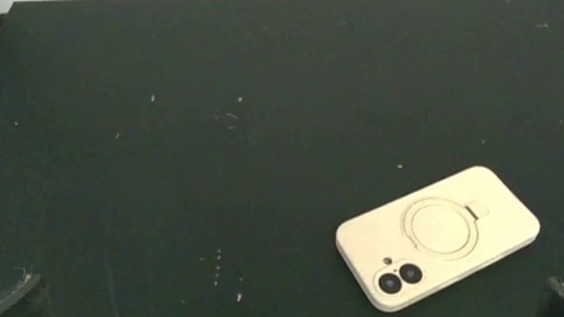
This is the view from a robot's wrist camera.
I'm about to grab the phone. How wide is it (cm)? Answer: 7.6cm
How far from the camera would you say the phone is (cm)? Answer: 38.9cm
